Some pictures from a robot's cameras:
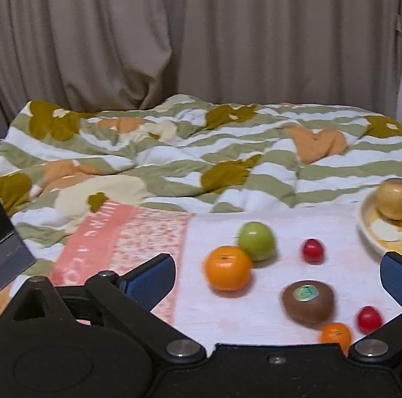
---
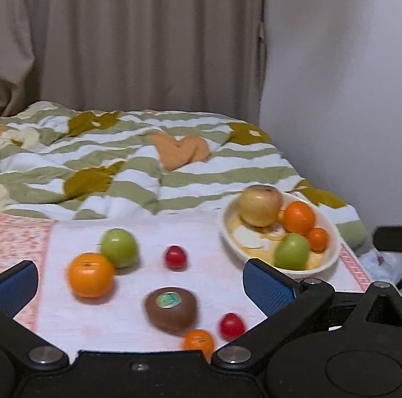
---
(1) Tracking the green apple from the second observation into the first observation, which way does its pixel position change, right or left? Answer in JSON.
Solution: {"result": "right"}
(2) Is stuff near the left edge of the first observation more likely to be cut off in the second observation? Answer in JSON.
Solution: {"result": "yes"}
